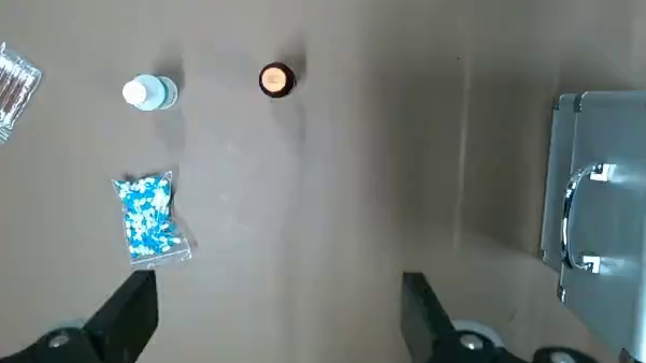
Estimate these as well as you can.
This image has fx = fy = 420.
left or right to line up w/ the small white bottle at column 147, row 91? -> left
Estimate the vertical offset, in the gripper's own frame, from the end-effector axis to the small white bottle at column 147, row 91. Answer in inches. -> up by 2.7 inches
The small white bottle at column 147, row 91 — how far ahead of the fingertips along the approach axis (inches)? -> 14.4 inches
